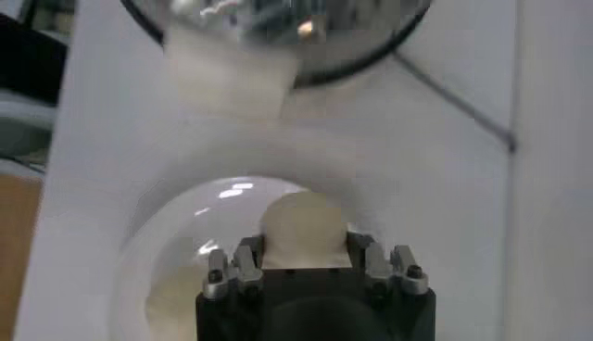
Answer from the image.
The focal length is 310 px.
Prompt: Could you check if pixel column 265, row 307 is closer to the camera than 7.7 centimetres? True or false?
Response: false

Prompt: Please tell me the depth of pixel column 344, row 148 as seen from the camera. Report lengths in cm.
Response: It's roughly 40.3 centimetres from the lens.

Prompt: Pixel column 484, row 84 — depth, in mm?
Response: Somewhere near 428 millimetres.

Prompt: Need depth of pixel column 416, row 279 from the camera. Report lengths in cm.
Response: Looks like 15.4 centimetres.

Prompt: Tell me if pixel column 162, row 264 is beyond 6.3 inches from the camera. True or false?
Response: true

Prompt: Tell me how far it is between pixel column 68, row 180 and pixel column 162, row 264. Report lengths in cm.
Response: ~15.8 centimetres

